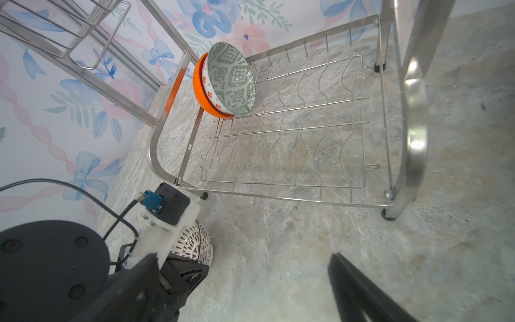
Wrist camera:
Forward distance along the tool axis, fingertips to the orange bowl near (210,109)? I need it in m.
I'd say 0.262 metres.
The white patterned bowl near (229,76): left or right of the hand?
Left, no doubt.
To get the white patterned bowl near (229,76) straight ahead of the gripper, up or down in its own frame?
It's up in the gripper's frame.
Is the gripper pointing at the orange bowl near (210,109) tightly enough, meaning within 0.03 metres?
no
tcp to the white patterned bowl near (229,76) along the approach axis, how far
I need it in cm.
About 32.7 centimetres, forward only.
